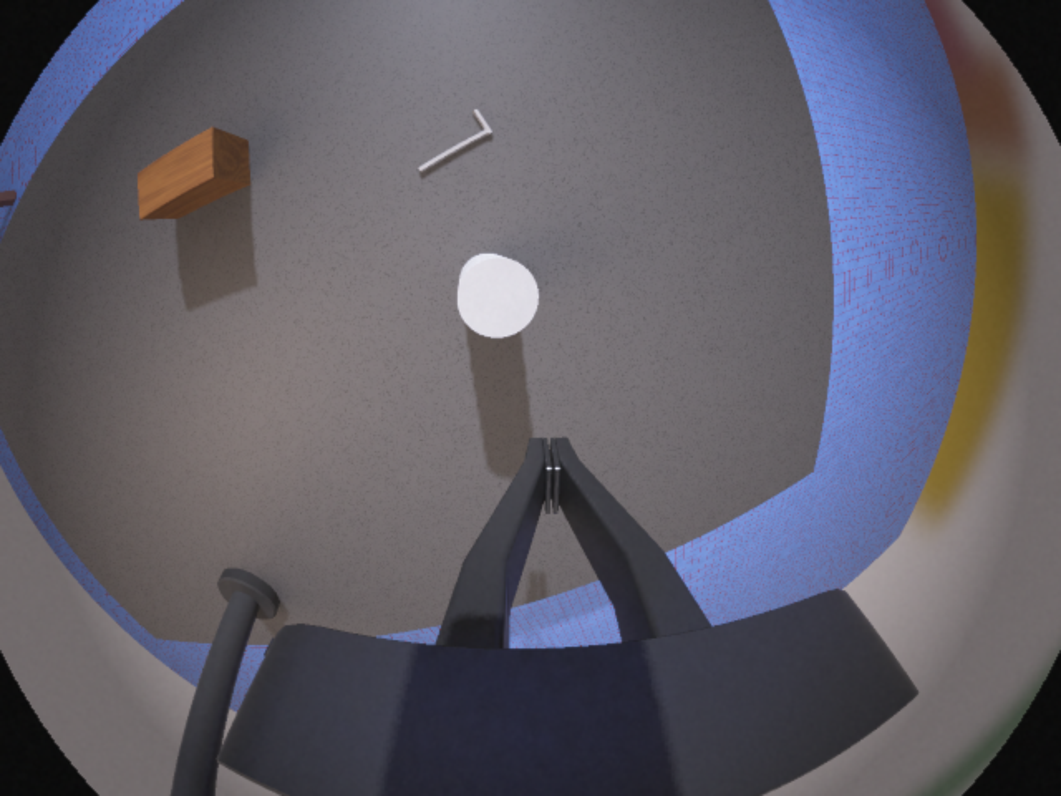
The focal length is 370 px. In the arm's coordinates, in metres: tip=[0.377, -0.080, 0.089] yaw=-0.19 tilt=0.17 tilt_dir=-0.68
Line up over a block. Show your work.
Block: pixel (198, 179)
Spot straight below the gripper: (507, 355)
Offset right in the picture ≈ -0.207 m
Offset up in the picture ≈ 0.156 m
Picture right, in the arm's axes = (cos(yaw), sin(yaw)) = (cos(-0.19), sin(-0.19)) = (0.982, -0.189)
Picture up, in the arm's axes = (-sin(yaw), cos(yaw)) = (0.189, 0.982)
Move = offset right × picture right + offset up × picture up = -0.207 × (0.982, -0.189) + 0.156 × (0.189, 0.982) = (-0.174, 0.192) m
New position = tip + move = (0.377, -0.080) + (-0.174, 0.192) = (0.203, 0.112) m
Distance to move = √((-0.174)² + 0.192²) = 0.259 m
Lined up before the move (within 0.02 m)? 0.259 ≥ 0.02, so no
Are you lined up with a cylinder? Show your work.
Cylinder: pixel (496, 296)
Spot straight below the gripper: (507, 355)
Offset right in the picture ≈ -0.014 m
Offset up in the picture ≈ 0.058 m
Picture right, in the arm's axes = (cos(yaw), sin(yaw)) = (cos(-0.19), sin(-0.19)) = (0.982, -0.189)
Picture up, in the arm's axes = (-sin(yaw), cos(yaw)) = (0.189, 0.982)
Move = offset right × picture right + offset up × picture up = -0.014 × (0.982, -0.189) + 0.058 × (0.189, 0.982) = (-0.003, 0.060) m
New position = tip + move = (0.377, -0.080) + (-0.003, 0.060) = (0.374, -0.020) m
Distance to move = √((-0.003)² + 0.060²) = 0.060 m
Lined up (within 0.02 m)? 0.060 ≥ 0.02, so no
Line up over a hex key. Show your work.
Hex key: pixel (461, 145)
Spot straight below the gripper: (507, 355)
Offset right in the picture ≈ -0.030 m
Offset up in the picture ≈ 0.156 m
Picture right, in the arm's axes = (cos(yaw), sin(yaw)) = (cos(-0.19), sin(-0.19)) = (0.982, -0.189)
Picture up, in the arm's axes = (-sin(yaw), cos(yaw)) = (0.189, 0.982)
Move = offset right × picture right + offset up × picture up = -0.030 × (0.982, -0.189) + 0.156 × (0.189, 0.982) = (0.000, 0.159) m
New position = tip + move = (0.377, -0.080) + (0.000, 0.159) = (0.377, 0.079) m
Distance to move = √(0.000² + 0.159²) = 0.159 m
Lined up before the move (within 0.02 m)? 0.159 ≥ 0.02, so no
